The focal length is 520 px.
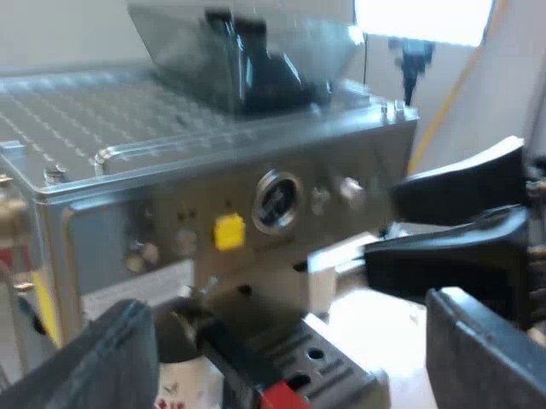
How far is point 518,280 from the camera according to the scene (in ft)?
0.67

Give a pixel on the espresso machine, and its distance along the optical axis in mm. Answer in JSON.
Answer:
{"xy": [128, 136], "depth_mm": 329}

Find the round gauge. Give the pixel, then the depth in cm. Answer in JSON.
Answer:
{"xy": [277, 202], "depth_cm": 35.8}

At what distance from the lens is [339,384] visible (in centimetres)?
52.2

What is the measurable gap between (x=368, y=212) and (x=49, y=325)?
25.6cm

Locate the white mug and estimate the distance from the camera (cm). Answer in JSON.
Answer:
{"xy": [175, 379], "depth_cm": 40.4}

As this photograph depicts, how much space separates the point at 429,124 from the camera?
56.10 inches

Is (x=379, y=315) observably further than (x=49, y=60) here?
No

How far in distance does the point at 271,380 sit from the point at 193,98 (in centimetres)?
22.9

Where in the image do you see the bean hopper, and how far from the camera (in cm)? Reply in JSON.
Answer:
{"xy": [247, 51], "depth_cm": 36.6}

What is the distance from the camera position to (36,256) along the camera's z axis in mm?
285

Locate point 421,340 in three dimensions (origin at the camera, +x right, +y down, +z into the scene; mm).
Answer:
(187, 162, 685)

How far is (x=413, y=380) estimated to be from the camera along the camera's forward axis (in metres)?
0.62

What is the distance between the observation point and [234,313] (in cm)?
52.1

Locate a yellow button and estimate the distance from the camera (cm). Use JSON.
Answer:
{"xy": [229, 231], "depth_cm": 33.1}

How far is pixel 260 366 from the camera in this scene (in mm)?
334

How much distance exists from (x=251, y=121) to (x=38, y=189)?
167mm

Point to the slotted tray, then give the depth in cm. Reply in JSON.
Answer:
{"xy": [333, 362], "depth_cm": 54.9}

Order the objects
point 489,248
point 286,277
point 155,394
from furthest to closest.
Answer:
point 286,277 > point 489,248 > point 155,394

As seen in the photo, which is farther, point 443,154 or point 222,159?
point 443,154

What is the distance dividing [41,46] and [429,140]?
3.260 feet

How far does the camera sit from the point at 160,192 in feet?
0.95

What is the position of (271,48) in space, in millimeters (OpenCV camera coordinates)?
(-6, -123, 380)
